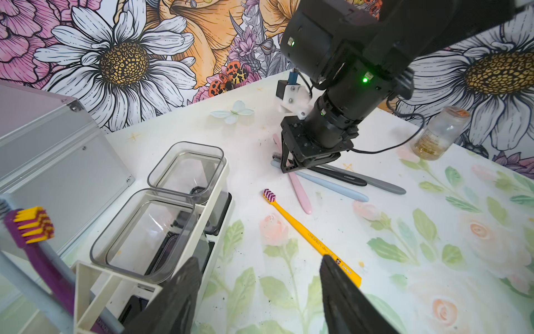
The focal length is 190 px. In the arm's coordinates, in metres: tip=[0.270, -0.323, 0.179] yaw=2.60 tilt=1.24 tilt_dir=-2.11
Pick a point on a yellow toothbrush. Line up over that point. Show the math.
Yellow toothbrush: pixel (306, 231)
Spot straight below the gripper: (263, 318)
Error right in the image ≈ 0.066 m
Error up in the image ≈ 0.097 m
Image right, in the arm's axes = (cos(yaw), sin(yaw)) = (cos(2.60), sin(2.60)) = (-0.857, 0.516)
Image up, in the arm's axes = (-sin(yaw), cos(yaw)) = (-0.516, -0.857)
Move = error right × image right + error up × image up = 0.066 × (-0.857, 0.516) + 0.097 × (-0.516, -0.857) = (-0.107, -0.049) m
Target = tip + move = (0.270, -0.323) + (-0.107, -0.049) = (0.163, -0.372) m
Length of the move = √((-0.107)² + (-0.049)²) = 0.118 m
Lined up before moving (within 0.02 m)? 0.118 ≥ 0.02, so no
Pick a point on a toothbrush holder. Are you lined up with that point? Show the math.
Toothbrush holder: pixel (215, 199)
Spot straight below the gripper: (263, 318)
Error right in the image ≈ -0.057 m
Error up in the image ≈ 0.099 m
Image right, in the arm's axes = (cos(yaw), sin(yaw)) = (cos(2.60), sin(2.60)) = (-0.857, 0.516)
Image up, in the arm's axes = (-sin(yaw), cos(yaw)) = (-0.516, -0.857)
Move = error right × image right + error up × image up = -0.057 × (-0.857, 0.516) + 0.099 × (-0.516, -0.857) = (-0.002, -0.114) m
Target = tip + move = (0.270, -0.323) + (-0.002, -0.114) = (0.268, -0.437) m
Length of the move = √((-0.002)² + (-0.114)²) = 0.114 m
Lined up (within 0.02 m)? 0.114 ≥ 0.02, so no
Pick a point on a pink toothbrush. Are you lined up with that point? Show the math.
Pink toothbrush: pixel (301, 194)
Spot straight below the gripper: (263, 318)
Error right in the image ≈ 0.070 m
Error up in the image ≈ 0.166 m
Image right, in the arm's axes = (cos(yaw), sin(yaw)) = (cos(2.60), sin(2.60)) = (-0.857, 0.516)
Image up, in the arm's axes = (-sin(yaw), cos(yaw)) = (-0.516, -0.857)
Move = error right × image right + error up × image up = 0.070 × (-0.857, 0.516) + 0.166 × (-0.516, -0.857) = (-0.146, -0.106) m
Target = tip + move = (0.270, -0.323) + (-0.146, -0.106) = (0.124, -0.429) m
Length of the move = √((-0.146)² + (-0.106)²) = 0.180 m
Lined up (within 0.02 m)? 0.180 ≥ 0.02, so no
